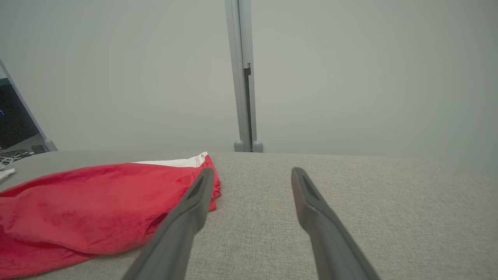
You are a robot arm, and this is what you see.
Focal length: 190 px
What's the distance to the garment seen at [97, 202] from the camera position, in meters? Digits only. 0.220
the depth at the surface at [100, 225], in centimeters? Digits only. 19.1
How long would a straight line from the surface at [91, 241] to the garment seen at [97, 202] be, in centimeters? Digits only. 5.0
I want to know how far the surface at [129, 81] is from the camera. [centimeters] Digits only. 68.7
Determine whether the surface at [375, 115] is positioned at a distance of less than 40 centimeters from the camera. No
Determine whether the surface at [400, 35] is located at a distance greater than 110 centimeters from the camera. No
